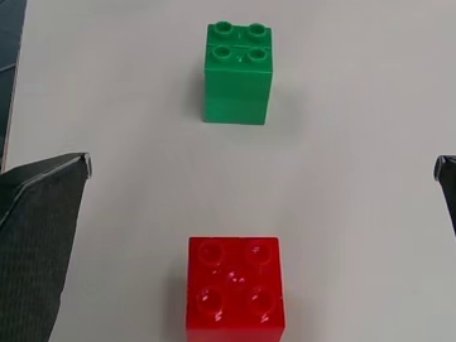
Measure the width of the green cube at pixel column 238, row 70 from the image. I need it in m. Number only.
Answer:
0.030
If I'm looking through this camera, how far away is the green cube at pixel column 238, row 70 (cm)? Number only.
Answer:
21.8
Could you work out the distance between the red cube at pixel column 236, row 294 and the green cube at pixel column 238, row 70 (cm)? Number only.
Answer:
10.1
